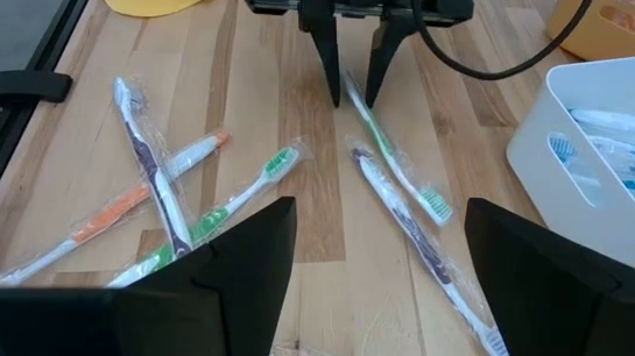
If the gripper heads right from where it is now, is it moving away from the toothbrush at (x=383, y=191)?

nope

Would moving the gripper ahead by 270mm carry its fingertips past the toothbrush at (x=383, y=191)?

yep

